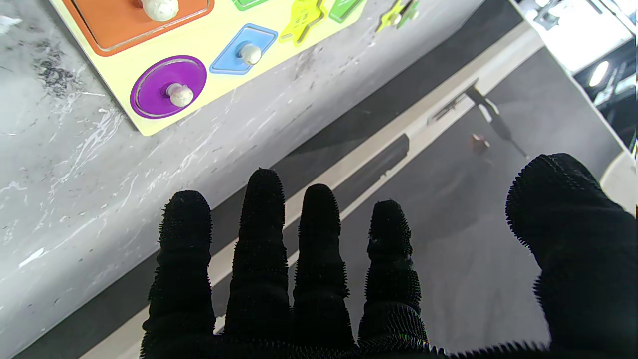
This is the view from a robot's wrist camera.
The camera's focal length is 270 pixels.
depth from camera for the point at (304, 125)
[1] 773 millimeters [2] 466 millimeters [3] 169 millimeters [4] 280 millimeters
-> 2
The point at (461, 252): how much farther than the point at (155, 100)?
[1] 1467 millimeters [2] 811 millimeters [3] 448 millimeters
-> 3
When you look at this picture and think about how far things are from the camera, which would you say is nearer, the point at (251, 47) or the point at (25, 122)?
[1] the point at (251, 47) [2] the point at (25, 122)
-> 2
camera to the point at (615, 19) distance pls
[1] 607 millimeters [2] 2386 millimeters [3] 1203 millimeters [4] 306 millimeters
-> 2
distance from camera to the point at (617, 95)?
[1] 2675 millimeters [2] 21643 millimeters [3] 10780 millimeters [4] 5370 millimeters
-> 1
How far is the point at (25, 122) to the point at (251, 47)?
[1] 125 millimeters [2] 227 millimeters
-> 1
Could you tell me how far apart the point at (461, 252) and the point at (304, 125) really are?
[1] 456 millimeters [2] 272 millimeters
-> 1
